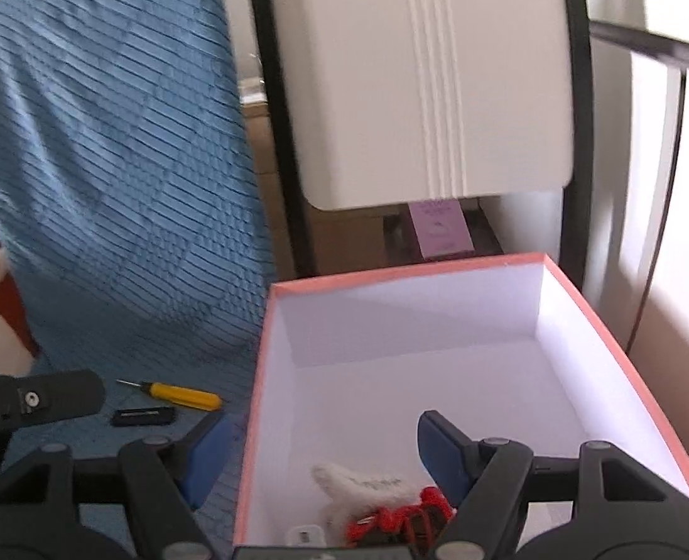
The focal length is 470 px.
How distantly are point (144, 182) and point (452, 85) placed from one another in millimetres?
313

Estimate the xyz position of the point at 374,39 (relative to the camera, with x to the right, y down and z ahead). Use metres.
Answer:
(0.029, -0.222, 0.388)

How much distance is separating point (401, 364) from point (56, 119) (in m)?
0.453

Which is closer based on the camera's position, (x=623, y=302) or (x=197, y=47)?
(x=197, y=47)

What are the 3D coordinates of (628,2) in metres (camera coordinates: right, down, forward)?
(0.320, -0.318, 0.383)

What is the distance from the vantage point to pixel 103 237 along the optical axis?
44.9 centimetres

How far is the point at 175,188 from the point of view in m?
0.430

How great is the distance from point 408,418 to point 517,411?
11.1 centimetres

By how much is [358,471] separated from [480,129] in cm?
33.9

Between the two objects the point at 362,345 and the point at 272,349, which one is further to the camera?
the point at 362,345

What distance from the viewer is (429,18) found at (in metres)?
0.377

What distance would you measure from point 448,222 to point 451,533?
1233mm

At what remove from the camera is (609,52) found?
41.8cm

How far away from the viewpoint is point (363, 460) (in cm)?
40.3

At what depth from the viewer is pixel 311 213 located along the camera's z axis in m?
0.475

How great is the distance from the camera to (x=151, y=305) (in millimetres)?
489

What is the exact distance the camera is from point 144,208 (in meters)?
0.441

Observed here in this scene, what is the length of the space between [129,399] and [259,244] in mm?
247

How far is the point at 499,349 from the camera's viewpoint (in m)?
0.496

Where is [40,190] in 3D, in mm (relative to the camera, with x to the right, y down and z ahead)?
(-332, -104, 428)

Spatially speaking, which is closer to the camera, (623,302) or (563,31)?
(563,31)
